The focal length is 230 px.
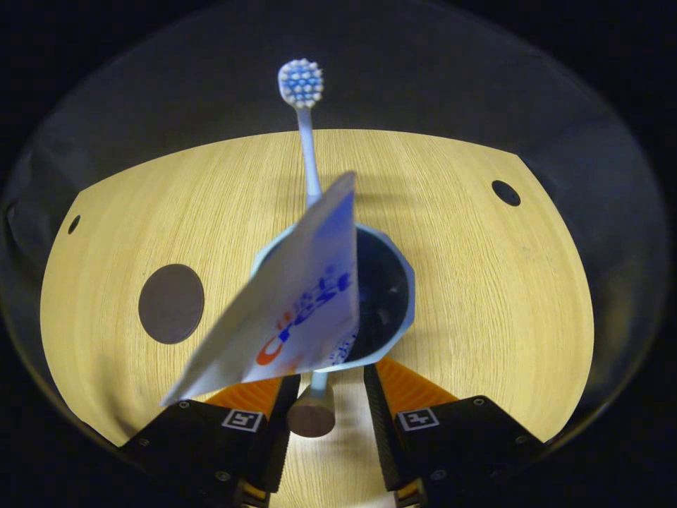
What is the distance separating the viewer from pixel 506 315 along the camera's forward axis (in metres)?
0.18

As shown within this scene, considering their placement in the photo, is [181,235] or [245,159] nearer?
[181,235]

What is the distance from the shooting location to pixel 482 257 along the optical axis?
21.8cm

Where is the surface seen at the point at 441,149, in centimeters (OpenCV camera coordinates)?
(17.1, -19.5, 30.7)

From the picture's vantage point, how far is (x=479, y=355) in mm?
163

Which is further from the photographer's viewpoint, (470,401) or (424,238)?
(424,238)

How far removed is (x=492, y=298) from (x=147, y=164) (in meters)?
0.61

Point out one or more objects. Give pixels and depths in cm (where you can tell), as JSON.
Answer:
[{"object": "cup", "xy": [400, 311]}, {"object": "coaster", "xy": [171, 304], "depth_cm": 18.0}]

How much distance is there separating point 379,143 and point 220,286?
0.31 metres

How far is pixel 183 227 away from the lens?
0.23 m

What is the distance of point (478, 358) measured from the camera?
161mm

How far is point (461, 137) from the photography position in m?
0.31

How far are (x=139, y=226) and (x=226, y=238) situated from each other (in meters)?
0.17

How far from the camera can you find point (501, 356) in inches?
6.31

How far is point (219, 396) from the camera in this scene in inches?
3.07

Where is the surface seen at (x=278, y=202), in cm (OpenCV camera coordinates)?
(-6.9, -6.9, 25.2)

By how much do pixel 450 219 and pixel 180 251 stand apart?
315 millimetres

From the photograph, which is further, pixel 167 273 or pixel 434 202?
pixel 434 202
